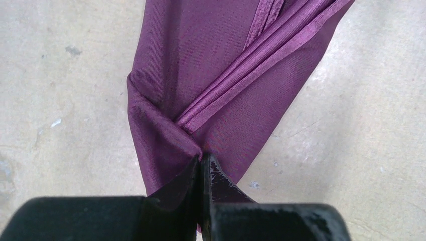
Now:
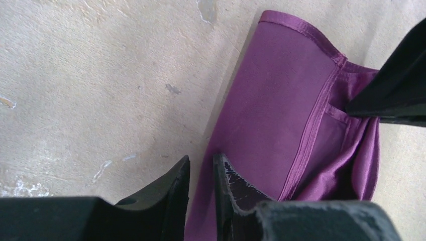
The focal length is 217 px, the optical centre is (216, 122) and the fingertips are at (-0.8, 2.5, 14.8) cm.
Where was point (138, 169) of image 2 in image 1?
[67, 134]
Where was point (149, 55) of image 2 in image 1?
[42, 22]
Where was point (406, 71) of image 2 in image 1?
out of view
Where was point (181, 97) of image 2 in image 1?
[83, 57]
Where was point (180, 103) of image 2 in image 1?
[85, 63]
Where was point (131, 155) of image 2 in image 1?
[57, 121]
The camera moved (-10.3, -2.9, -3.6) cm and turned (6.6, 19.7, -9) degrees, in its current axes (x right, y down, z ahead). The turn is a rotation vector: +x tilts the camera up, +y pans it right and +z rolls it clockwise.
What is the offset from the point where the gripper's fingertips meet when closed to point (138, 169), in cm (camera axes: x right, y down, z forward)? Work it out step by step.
Match in image 1: (67, 134)
Lens distortion: small
With the camera's turn undone = (67, 134) rotated by (-6.6, -19.7, 9) degrees = (-89, 129)
Disparity in x = -89 - 138 = -227 px
Pixels from centre = -89 - 216 = -305 px
Depth = (focal length * move right - pixels from centre * move ahead) / disparity = (217 * (-10.3) - (-305) * (-3.6)) / (-227) = (-2235.1 - 1098) / (-227) = -3333.1 / (-227) = 14.7 cm
Right of the camera = (x - centre x) * depth / focal length = (138 - 216) * 14.7 / 217 = -5.3 cm
Down from the camera = (y - centre y) * depth / focal length = (169 - 122) * 14.7 / 217 = 3.2 cm
From the fingertips = (right, down, depth) - fingertips = (-5.3, 3.2, 14.7) - (-0.8, 2.5, 14.8) = (-4.5, 0.7, -0.1) cm
Would the fingertips close on that exact spot? maybe
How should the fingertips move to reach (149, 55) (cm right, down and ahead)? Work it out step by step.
Match in image 1: (42, 22)
Lens distortion: small
With the camera's turn undone = (42, 22) rotated by (-6.6, -19.7, 9) degrees = (-86, -27)
Disparity in x = -86 - 149 = -235 px
Pixels from centre = -86 - 216 = -302 px
Depth = (focal length * move right - pixels from centre * move ahead) / disparity = (217 * (-10.3) - (-302) * (-3.6)) / (-235) = (-2235.1 - 1087.2) / (-235) = -3322.3 / (-235) = 14.1 cm
Right of the camera = (x - centre x) * depth / focal length = (149 - 216) * 14.1 / 217 = -4.4 cm
Down from the camera = (y - centre y) * depth / focal length = (55 - 122) * 14.1 / 217 = -4.4 cm
From the fingertips = (right, down, depth) - fingertips = (-4.4, -4.4, 14.1) - (-0.8, 2.5, 14.8) = (-3.6, -6.9, -0.7) cm
Would the fingertips close on that exact spot? no
